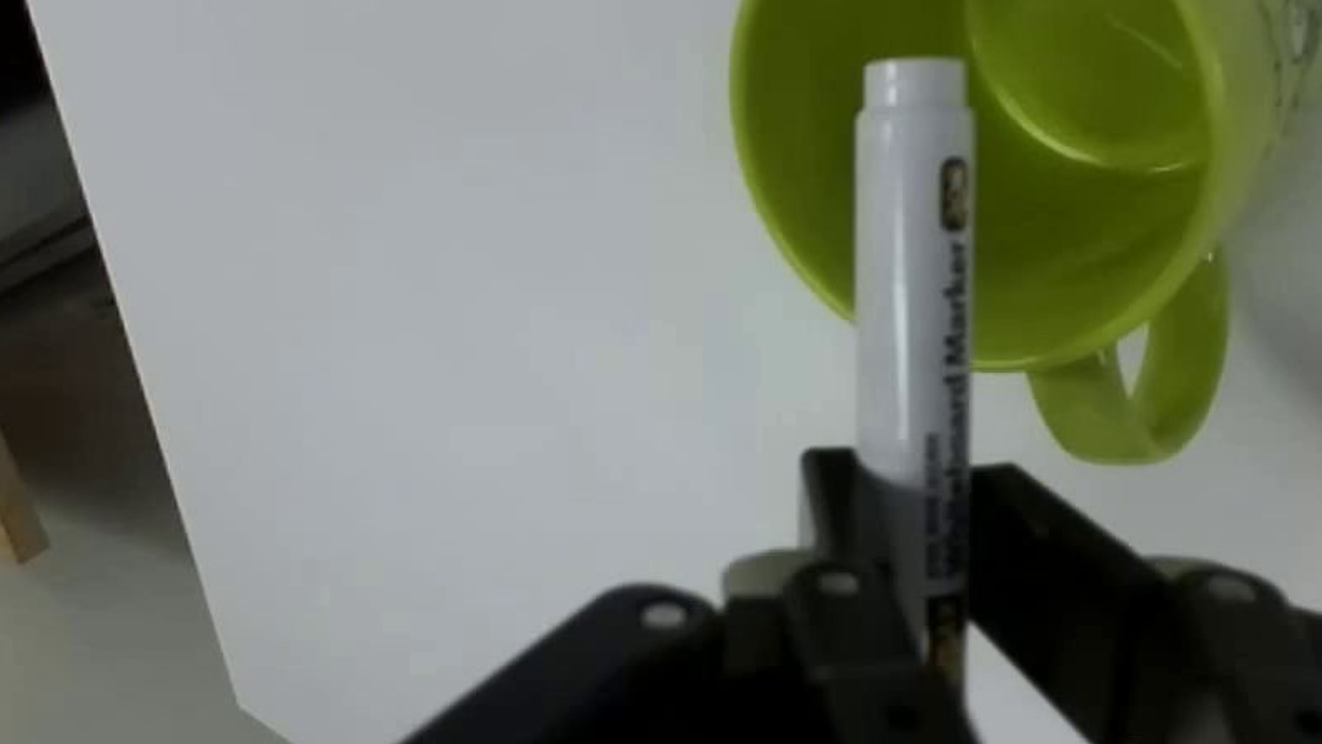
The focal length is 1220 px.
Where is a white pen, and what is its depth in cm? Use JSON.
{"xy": [913, 250], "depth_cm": 15.9}
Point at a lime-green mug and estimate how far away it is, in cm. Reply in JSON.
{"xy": [1106, 30], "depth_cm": 25.4}
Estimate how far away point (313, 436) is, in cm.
55.7
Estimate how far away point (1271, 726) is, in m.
0.097
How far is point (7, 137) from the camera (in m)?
1.690
